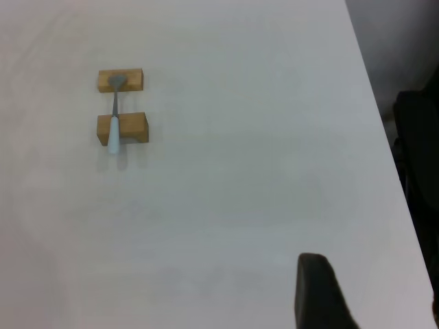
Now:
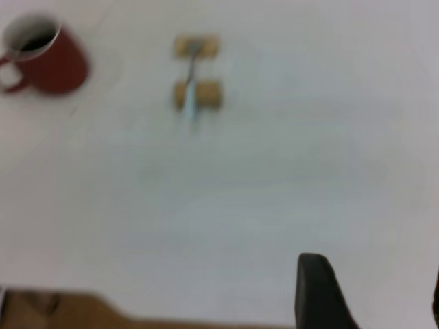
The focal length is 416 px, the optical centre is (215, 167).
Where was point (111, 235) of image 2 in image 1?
[36, 282]
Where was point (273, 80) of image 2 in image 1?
[198, 111]
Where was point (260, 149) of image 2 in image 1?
[189, 179]
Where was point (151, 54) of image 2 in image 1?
[74, 92]
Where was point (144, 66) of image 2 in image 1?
[67, 104]
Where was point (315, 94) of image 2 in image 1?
[239, 122]
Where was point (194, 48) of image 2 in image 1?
[118, 82]
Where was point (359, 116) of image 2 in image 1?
[281, 141]
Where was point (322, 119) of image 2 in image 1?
[247, 146]
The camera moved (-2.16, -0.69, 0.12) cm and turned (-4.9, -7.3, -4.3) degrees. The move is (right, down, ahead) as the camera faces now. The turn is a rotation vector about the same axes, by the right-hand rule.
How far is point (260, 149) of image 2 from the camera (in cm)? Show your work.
Same point in image 1: (189, 179)
Lens distortion: small
Without the rotation = (189, 179) rotated by (4.9, 7.3, 4.3) degrees = (243, 143)
Shift in x = 243 - 260 = -17 px
Pixels from centre = 243 - 215 = 28 px
Depth = (focal length * move right - pixels from centre * move ahead) / shift = (416 * (-2.16) - 28 * 0.12) / (-17) = (-898.56 - 3.36) / (-17) = -901.92 / (-17) = 53.1 cm
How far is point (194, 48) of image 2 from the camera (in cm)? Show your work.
Same point in image 1: (118, 82)
Lens distortion: small
Without the rotation = (118, 82) rotated by (4.9, 7.3, 4.3) degrees = (179, 41)
Shift in x = 179 - 194 = -15 px
Pixels from centre = 179 - 215 = -36 px
Depth = (focal length * move right - pixels from centre * move ahead) / shift = (416 * (-2.16) - (-36) * 0.12) / (-15) = (-898.56 - (-4.32)) / (-15) = -894.24 / (-15) = 59.6 cm
